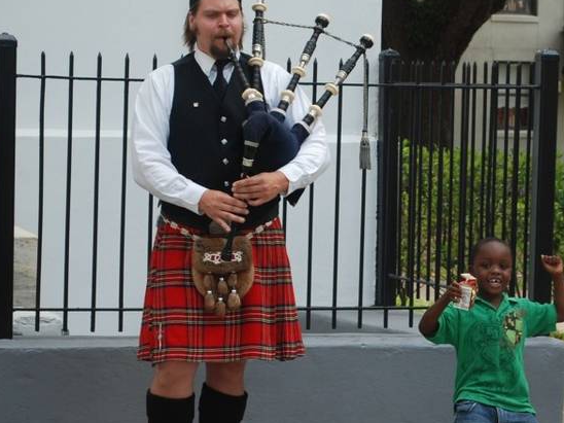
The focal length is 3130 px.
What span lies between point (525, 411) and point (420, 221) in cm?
422

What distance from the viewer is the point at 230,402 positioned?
36.3 feet

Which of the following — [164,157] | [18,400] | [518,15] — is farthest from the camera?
[518,15]

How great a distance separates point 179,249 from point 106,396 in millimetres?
2085

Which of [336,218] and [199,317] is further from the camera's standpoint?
[336,218]

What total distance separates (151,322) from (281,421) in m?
2.40

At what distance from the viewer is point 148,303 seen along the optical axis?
1097cm

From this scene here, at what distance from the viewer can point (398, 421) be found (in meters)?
13.4

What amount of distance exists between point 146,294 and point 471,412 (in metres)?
1.25

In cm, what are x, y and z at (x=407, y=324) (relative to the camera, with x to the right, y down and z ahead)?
(57, 52, 1439)

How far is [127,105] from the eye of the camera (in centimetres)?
1322

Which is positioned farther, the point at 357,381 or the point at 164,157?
the point at 357,381

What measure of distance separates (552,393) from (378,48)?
848 centimetres

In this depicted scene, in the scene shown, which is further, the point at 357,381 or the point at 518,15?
the point at 518,15

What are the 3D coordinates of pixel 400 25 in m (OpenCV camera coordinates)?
(1.35, -2.11, 35.56)

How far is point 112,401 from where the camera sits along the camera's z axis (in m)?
12.8

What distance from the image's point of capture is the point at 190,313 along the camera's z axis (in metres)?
10.8

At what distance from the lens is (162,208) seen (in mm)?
10920

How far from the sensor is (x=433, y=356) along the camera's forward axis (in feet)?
43.8

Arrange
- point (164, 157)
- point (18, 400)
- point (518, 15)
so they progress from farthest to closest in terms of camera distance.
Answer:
point (518, 15)
point (18, 400)
point (164, 157)

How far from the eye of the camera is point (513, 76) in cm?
3870

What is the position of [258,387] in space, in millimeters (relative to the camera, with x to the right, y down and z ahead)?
(-96, 732, 13051)

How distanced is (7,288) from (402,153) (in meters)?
2.43
